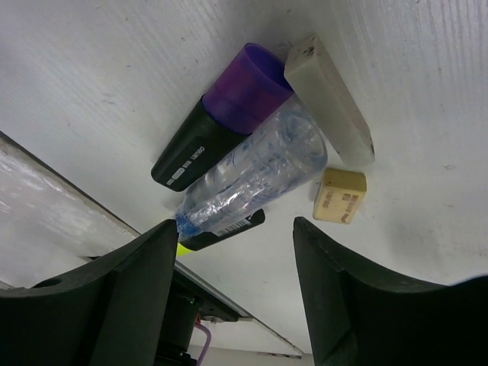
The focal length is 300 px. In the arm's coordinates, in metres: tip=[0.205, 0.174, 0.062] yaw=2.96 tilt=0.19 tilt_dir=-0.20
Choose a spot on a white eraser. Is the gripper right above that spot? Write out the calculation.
White eraser: pixel (313, 75)
Going straight down, the gripper lands at: (240, 203)
Gap right in the picture ~ 0.026 m
Gap up in the picture ~ 0.073 m
Picture right, in the arm's axes = (cos(yaw), sin(yaw)) = (cos(2.96), sin(2.96)) = (-0.984, 0.181)
Picture up, in the arm's axes = (-sin(yaw), cos(yaw)) = (-0.181, -0.984)
Move = gap right * picture right + gap up * picture up = 0.026 * (-0.984, 0.181) + 0.073 * (-0.181, -0.984) = (-0.039, -0.067) m
Goal = tip + move = (0.205, 0.174) + (-0.039, -0.067) = (0.166, 0.107) m
Distance to move = sqrt((-0.039)**2 + (-0.067)**2) = 0.078 m
Lined up (within 0.02 m)? 0.078 >= 0.02, so no
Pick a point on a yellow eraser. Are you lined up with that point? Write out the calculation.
Yellow eraser: pixel (343, 188)
Going straight down, the gripper lands at: (240, 203)
Gap right in the picture ~ 0.052 m
Gap up in the picture ~ 0.006 m
Picture right, in the arm's axes = (cos(yaw), sin(yaw)) = (cos(2.96), sin(2.96)) = (-0.984, 0.181)
Picture up, in the arm's axes = (-sin(yaw), cos(yaw)) = (-0.181, -0.984)
Move = gap right * picture right + gap up * picture up = 0.052 * (-0.984, 0.181) + 0.006 * (-0.181, -0.984) = (-0.052, 0.004) m
Goal = tip + move = (0.205, 0.174) + (-0.052, 0.004) = (0.153, 0.178) m
Distance to move = sqrt((-0.052)**2 + 0.004**2) = 0.052 m
Lined up (within 0.02 m)? 0.052 >= 0.02, so no
